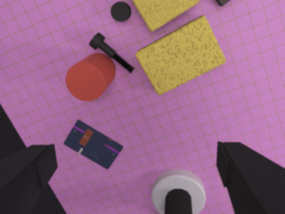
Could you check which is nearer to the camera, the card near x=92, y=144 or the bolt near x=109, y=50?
Pretty sure it's the bolt.
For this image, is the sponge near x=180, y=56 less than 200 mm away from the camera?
No.
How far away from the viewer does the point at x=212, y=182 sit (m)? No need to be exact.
0.47 m, roughly.
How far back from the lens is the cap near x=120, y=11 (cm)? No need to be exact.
The cap near x=120, y=11 sits about 37 cm away.
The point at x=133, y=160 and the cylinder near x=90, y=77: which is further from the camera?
I'd go with the point at x=133, y=160.
